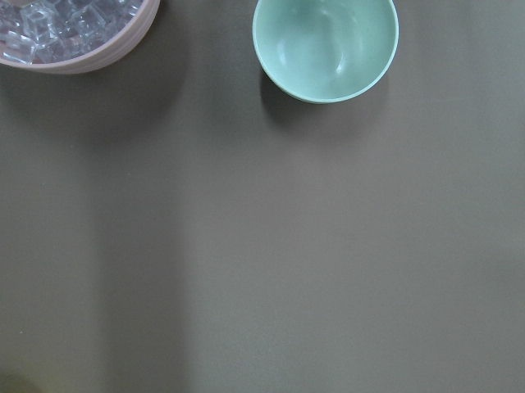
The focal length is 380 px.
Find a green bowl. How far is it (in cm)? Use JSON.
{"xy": [325, 51], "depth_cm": 40.0}
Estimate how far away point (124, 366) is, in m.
0.397
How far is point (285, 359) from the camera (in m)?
0.401
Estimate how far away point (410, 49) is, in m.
0.409
